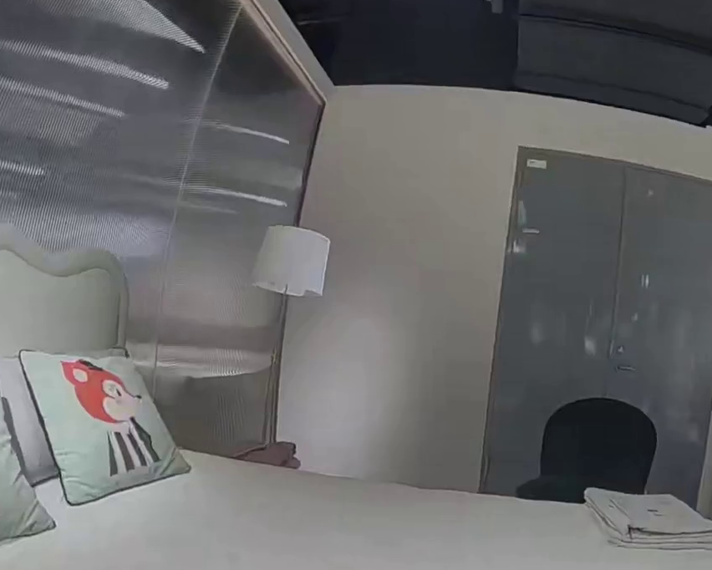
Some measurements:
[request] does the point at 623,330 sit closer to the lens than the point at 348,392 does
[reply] yes
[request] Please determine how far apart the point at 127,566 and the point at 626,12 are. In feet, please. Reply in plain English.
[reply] Somewhere around 9.5 feet.
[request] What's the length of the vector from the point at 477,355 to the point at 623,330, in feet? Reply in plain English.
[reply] The distance is about 3.0 feet.
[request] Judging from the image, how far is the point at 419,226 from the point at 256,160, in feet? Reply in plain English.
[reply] Somewhere around 3.6 feet.
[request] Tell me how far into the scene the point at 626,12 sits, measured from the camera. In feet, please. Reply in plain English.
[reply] 6.6 feet, roughly.
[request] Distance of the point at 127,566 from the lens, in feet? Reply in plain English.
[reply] I'd estimate 2.2 feet.
